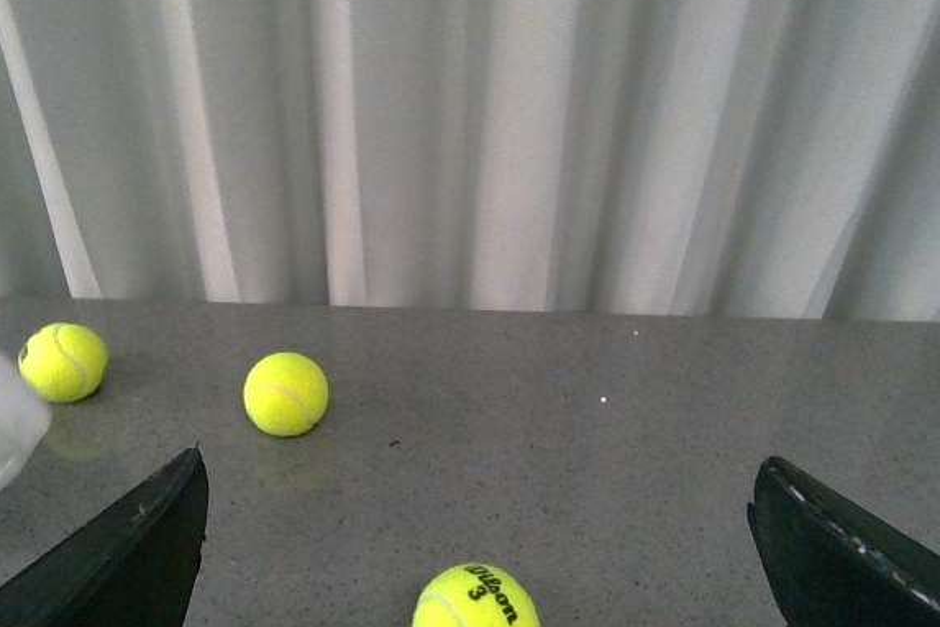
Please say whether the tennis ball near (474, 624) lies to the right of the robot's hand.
Yes.

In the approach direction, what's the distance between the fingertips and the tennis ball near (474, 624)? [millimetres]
127 millimetres.

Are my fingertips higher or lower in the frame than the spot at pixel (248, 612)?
Higher.

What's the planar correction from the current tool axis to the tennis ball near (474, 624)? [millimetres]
Right by 21 millimetres, down by 217 millimetres.

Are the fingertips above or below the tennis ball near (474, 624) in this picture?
Above.

